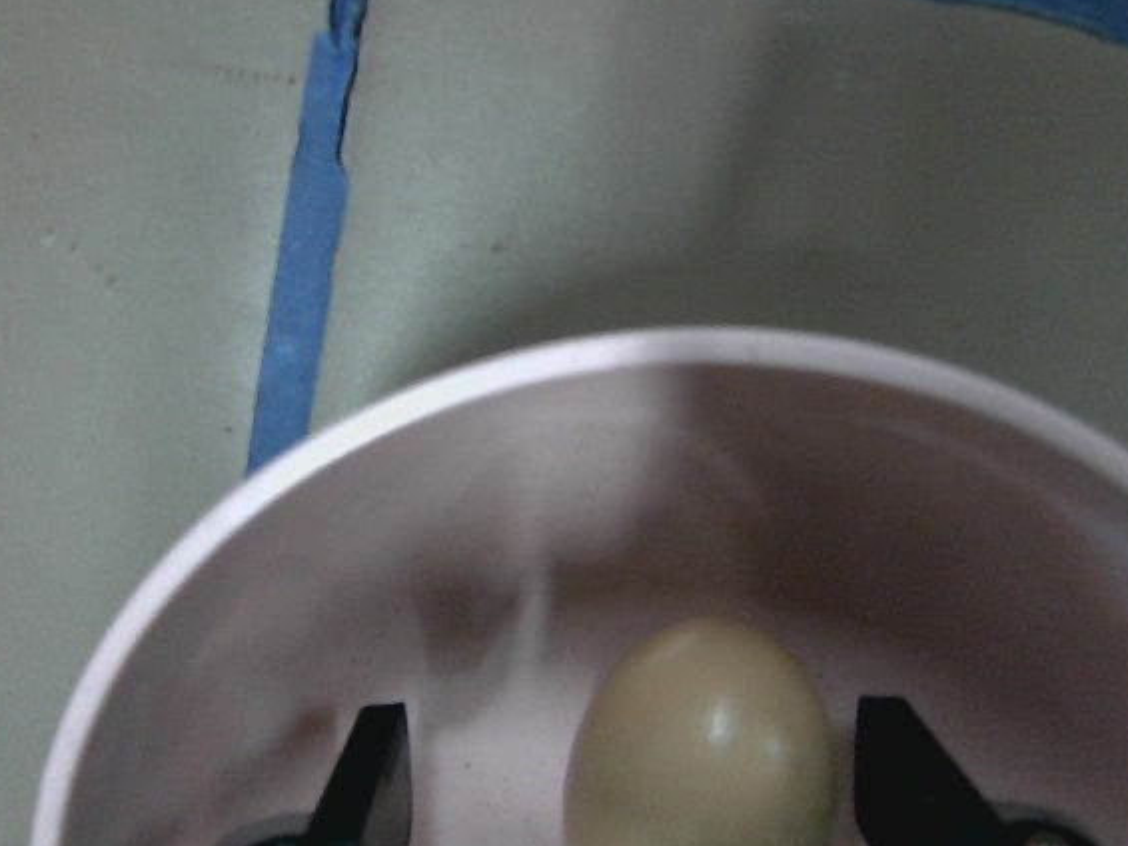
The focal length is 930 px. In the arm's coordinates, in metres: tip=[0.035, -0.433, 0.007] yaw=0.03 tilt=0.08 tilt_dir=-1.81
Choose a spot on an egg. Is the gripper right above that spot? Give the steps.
Egg: at (699, 785)
Going straight down, the gripper lands at: (628, 742)
Error right in the picture ≈ 0.008 m
Error up in the picture ≈ 0.010 m, after correcting for the viewing angle (in raw pixels, the point is below the landing spot)
Picture right, in the arm's axes = (cos(yaw), sin(yaw)) = (cos(0.03), sin(0.03)) = (1.000, 0.030)
Picture up, in the arm's axes = (-sin(yaw), cos(yaw)) = (-0.030, 1.000)
Move = error right · picture right + error up · picture up = 0.008 · (1.000, 0.030) + 0.010 · (-0.030, 1.000) = (0.008, 0.010) m
Target = tip + move = (0.035, -0.433) + (0.008, 0.010) = (0.043, -0.423) m
Distance to move = √(0.008² + 0.010²) = 0.013 m
Lined up (within 0.02 m)? 0.013 < 0.02, so yes
